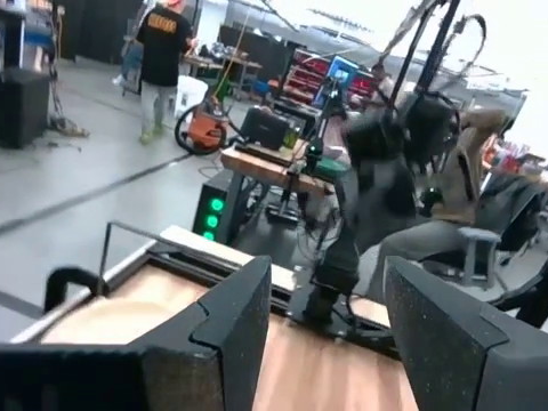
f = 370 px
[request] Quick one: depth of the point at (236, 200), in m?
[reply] 2.116 m
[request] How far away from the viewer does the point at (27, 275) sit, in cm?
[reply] 200.9 cm
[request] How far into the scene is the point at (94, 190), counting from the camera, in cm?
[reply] 311.9 cm
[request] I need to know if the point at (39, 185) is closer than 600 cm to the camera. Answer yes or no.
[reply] yes
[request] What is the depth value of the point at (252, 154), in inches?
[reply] 77.1 in
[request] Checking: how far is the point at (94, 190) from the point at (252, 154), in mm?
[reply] 1792 mm
